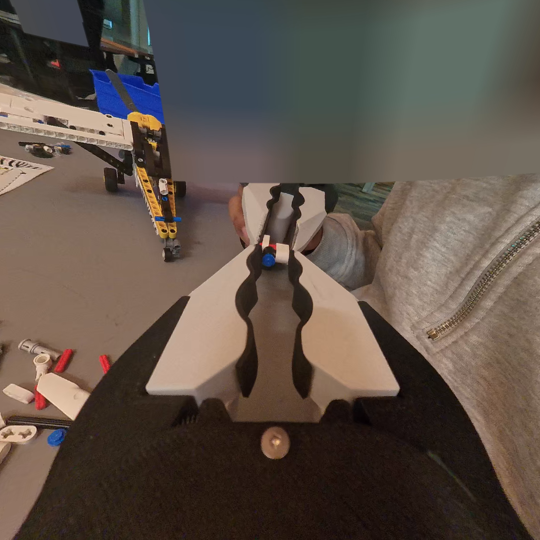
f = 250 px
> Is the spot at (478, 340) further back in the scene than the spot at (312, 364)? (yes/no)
Yes
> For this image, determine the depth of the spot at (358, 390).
Approximately 62 millimeters
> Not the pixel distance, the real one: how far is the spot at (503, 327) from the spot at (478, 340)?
Approximately 17 millimeters
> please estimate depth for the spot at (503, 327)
Approximately 126 millimeters
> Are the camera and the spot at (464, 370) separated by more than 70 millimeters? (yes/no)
Yes
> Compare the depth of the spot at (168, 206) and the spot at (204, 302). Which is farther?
The spot at (168, 206)
